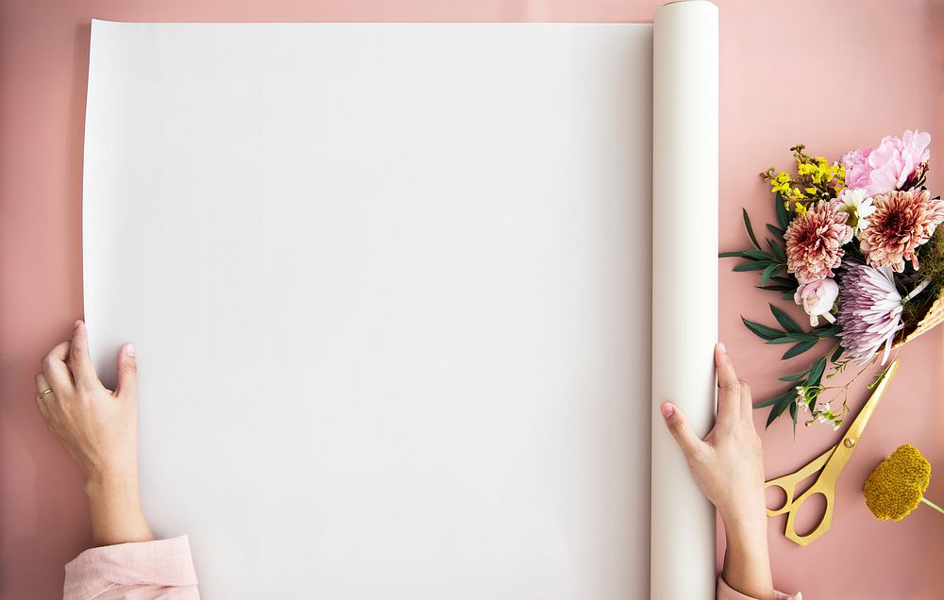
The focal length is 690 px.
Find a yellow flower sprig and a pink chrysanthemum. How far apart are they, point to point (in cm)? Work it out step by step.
Yellow flower sprig: pixel (807, 180), depth: about 67.0 cm
Pink chrysanthemum: pixel (868, 310), depth: about 63.3 cm
Offset across the image: about 13.2 cm
Depth offset = 67.0 - 63.3 = 3.7 cm
Distance = sqrt(offset across the image^2 + depth offset^2) = sqrt(13.2^2 + 3.7^2) = 13.7 cm
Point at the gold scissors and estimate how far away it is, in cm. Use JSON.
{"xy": [826, 470], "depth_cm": 68.5}
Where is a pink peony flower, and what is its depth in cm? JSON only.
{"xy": [887, 162], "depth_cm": 63.7}
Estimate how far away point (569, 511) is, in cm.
67.9
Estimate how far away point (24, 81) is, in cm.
69.2
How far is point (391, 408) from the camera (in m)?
0.681
